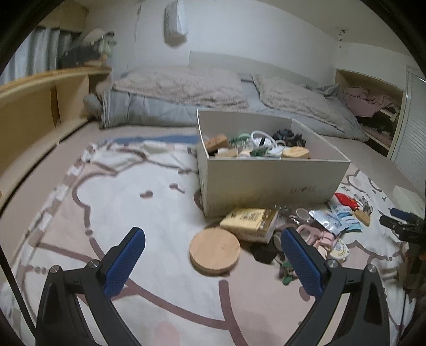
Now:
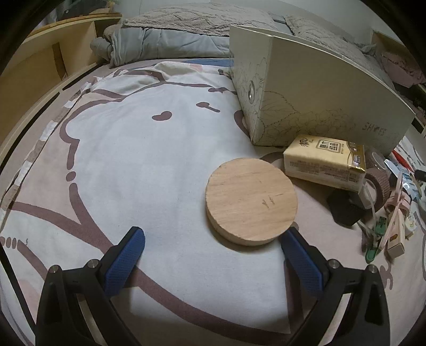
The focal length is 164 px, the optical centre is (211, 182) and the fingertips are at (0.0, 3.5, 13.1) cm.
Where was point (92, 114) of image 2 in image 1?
[96, 186]
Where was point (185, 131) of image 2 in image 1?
[162, 208]
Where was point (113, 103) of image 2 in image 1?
[110, 178]
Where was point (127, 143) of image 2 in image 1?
[126, 215]
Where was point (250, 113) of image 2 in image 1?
[203, 196]
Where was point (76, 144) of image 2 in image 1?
[89, 210]
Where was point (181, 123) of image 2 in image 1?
[159, 201]
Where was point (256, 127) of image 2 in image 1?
[206, 206]
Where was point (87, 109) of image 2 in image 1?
[90, 179]
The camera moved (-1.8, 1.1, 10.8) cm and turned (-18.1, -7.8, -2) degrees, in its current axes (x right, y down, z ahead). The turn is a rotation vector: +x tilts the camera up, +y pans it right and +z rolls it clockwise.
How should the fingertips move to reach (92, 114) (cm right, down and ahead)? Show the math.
Same point in image 1: (96, 186)
Lens distortion: too large to triangulate
Estimated depth ≈ 18.0 cm
Right of the camera ≈ -17.7 cm
Down from the camera ≈ -10.0 cm
From the fingertips = (right, down, depth) - fingertips = (-17.7, -10.0, 18.0) - (0.0, 3.5, 13.1) = (-17.7, -13.5, 4.9) cm
Between the fingers? no
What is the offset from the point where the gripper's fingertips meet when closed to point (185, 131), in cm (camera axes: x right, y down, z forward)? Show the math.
Same point in image 1: (162, 208)
Lens distortion: too large to triangulate
Estimated depth ≈ 16.9 cm
Right of the camera ≈ -2.8 cm
Down from the camera ≈ -5.5 cm
From the fingertips = (right, down, depth) - fingertips = (-2.8, -5.5, 16.9) - (0.0, 3.5, 13.1) = (-2.8, -9.0, 3.8) cm
Between the fingers? no
